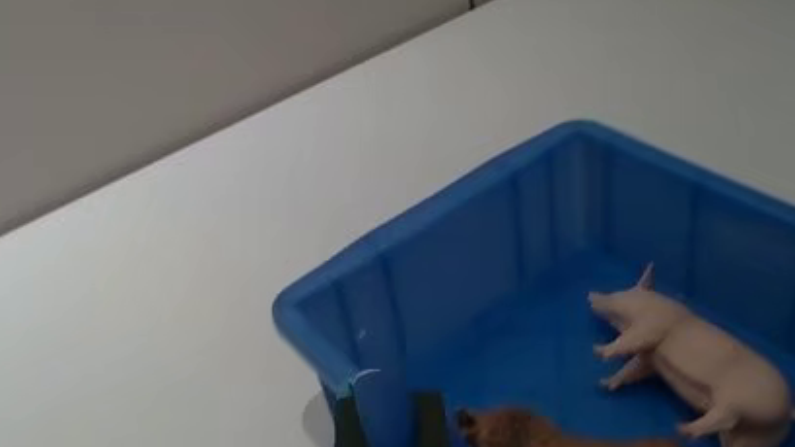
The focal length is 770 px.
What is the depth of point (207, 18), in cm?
53.2
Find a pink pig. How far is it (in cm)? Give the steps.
Position in the image: (739, 391)
Opposite edges: (589, 295), (777, 445)
Span in the image = √((777 − 589)² + (445 − 295)²) = 241 px
Physical span ≈ 9.1 cm
Depth = focal length × physical span ÷ span in the image = 770 × 9.1 ÷ 241 = 29.1 cm
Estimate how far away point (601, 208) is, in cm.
36.8
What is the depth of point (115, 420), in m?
0.352
